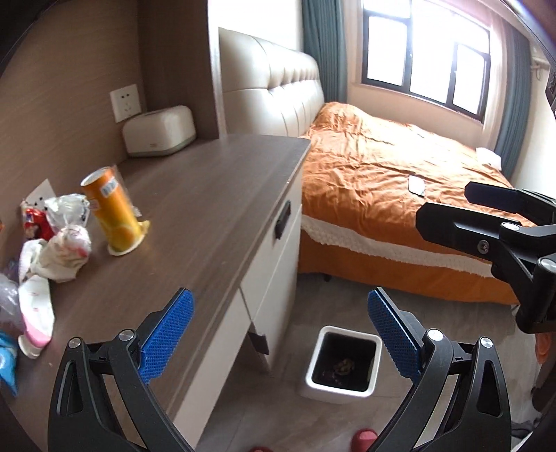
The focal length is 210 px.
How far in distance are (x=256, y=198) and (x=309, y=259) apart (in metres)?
0.667

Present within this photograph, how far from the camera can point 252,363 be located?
0.651 metres

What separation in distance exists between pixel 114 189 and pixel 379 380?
1030mm

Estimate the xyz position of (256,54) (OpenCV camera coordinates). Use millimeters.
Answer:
(-78, -641, 566)

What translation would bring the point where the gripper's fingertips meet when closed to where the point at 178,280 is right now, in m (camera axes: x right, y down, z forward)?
(-0.087, 0.006, 0.039)

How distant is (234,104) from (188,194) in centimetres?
46.4

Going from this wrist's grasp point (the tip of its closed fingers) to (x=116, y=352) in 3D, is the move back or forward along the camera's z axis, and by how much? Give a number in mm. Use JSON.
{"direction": "back", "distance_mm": 79}

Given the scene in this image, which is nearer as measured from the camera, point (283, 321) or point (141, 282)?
point (141, 282)

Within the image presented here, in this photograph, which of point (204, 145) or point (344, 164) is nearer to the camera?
point (204, 145)

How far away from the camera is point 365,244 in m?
0.730

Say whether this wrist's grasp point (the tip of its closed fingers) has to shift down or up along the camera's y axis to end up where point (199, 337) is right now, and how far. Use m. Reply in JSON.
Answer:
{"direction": "down", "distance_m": 0.040}

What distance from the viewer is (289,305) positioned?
74.6 cm

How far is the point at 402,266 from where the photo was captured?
2.457 feet

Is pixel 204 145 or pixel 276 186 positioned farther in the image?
pixel 204 145

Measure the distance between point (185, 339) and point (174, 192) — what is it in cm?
21.4

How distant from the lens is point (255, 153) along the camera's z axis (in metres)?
0.359

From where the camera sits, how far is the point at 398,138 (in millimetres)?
1287

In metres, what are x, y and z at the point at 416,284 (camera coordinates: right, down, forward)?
(0.617, 0.232, 0.794)

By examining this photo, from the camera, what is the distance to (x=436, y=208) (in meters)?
0.072

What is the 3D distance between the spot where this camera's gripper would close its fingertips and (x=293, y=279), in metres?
0.572

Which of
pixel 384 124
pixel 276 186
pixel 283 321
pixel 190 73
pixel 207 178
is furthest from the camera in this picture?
pixel 384 124

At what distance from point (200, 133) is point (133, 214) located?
320mm

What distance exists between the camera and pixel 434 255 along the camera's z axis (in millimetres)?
655

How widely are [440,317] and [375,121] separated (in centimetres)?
156.9

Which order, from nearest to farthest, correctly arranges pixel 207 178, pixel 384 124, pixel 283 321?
pixel 207 178 → pixel 283 321 → pixel 384 124

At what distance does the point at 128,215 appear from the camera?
0.187 meters

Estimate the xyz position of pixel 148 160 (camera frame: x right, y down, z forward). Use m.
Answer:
(-0.281, -0.157, 0.384)
